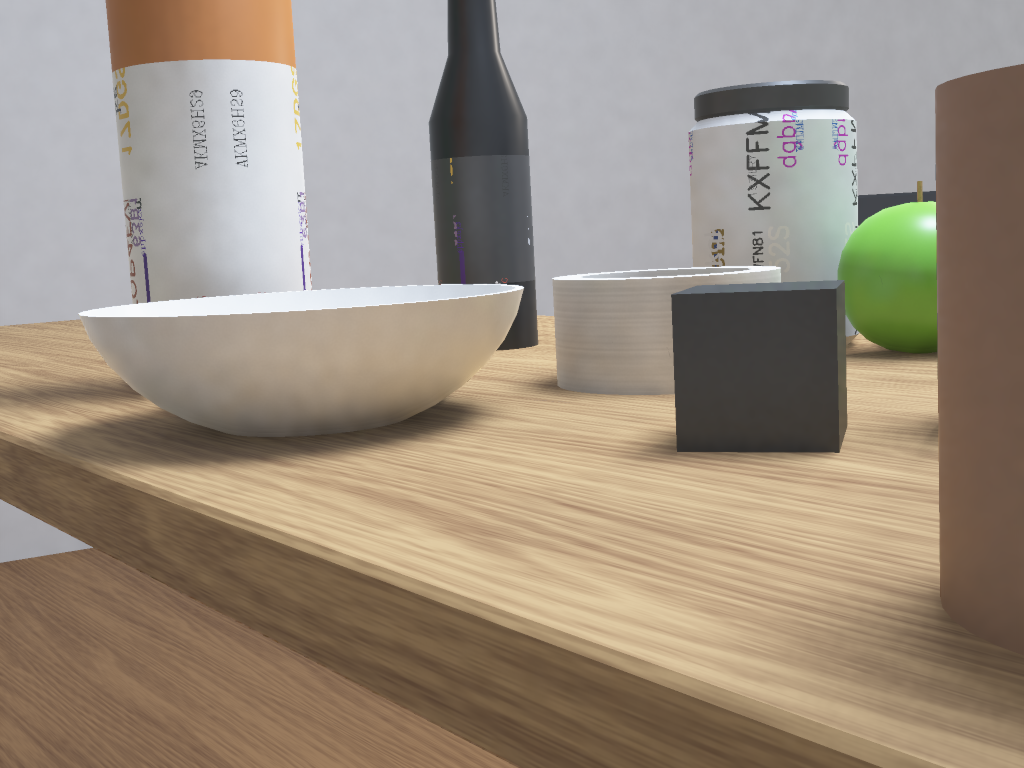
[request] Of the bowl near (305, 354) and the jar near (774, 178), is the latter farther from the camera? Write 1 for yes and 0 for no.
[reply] 1
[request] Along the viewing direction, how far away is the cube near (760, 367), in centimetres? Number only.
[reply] 36.6
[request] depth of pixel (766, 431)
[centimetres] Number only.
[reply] 36.8
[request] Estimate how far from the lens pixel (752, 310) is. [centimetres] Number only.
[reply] 36.5
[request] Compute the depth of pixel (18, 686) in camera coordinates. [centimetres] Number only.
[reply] 236.5
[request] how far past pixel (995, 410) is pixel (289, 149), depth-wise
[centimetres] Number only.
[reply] 40.2
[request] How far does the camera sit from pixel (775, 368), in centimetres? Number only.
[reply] 36.5
